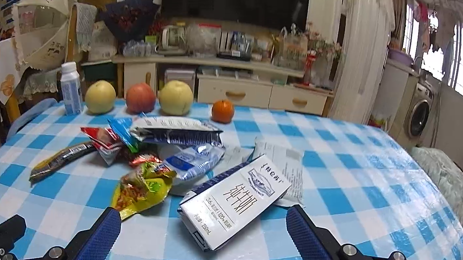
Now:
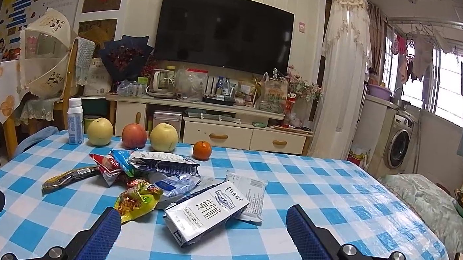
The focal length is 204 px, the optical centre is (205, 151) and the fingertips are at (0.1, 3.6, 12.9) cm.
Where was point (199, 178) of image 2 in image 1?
[223, 149]
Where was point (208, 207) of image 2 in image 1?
[240, 196]
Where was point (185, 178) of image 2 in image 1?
[205, 151]
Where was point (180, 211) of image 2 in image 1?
[201, 204]
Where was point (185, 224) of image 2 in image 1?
[210, 224]
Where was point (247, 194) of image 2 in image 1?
[284, 169]
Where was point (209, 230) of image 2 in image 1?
[242, 229]
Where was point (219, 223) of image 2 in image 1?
[255, 218]
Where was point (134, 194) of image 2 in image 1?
[137, 180]
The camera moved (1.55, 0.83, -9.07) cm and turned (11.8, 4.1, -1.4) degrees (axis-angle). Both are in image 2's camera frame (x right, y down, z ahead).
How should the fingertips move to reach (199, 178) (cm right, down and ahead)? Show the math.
In image 1: (223, 149)
Lens distortion: small
Corrected for the turn = (223, 149) rotated by (-11.8, -4.1, 1.4) degrees = (208, 192)
Disparity in y = 192 - 178 = 14 px
Pixels from centre = 192 - 151 = 41 px
Depth = (focal length * move down - pixels from centre * move ahead) / disparity = (204 * 0.83 - 41 * (-9.07)) / 14 = (169.32 - (-371.87)) / 14 = 541.19 / 14 = 38.7 cm
Right of the camera ≈ -1.0 cm
Down from the camera ≈ 5.0 cm
From the fingertips = (right, down, depth) - fingertips = (-1.0, 5.0, 38.7) - (0.1, 3.6, 12.9) = (-1.1, 1.4, 25.8) cm
Between the fingers? no
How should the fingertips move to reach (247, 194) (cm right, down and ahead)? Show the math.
In image 1: (284, 169)
Lens distortion: too large to triangulate
Estimated depth ≈ 37.8 cm
Right of the camera ≈ 8.1 cm
Down from the camera ≈ 8.1 cm
From the fingertips = (right, down, depth) - fingertips = (8.1, 8.1, 37.8) - (0.1, 3.6, 12.9) = (8.0, 4.5, 24.9) cm
Between the fingers? no
